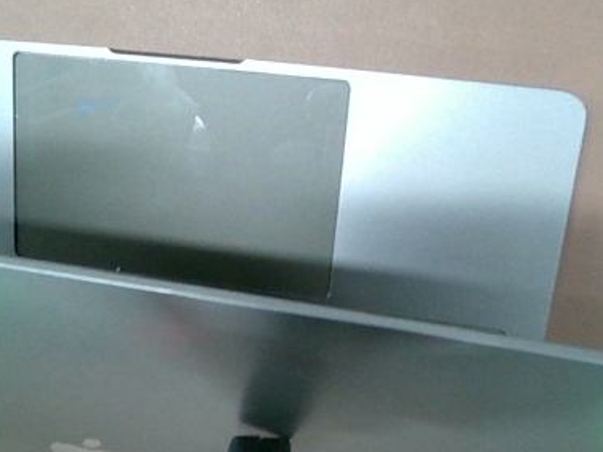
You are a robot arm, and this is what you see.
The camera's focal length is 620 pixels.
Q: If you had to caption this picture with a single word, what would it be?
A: Laptop
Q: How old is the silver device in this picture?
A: Can't tell from the photo.
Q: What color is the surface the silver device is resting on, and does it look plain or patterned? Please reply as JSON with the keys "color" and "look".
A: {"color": "brown", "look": "plain"}
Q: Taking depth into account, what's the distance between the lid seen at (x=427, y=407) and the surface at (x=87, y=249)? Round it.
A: 0.17 m.
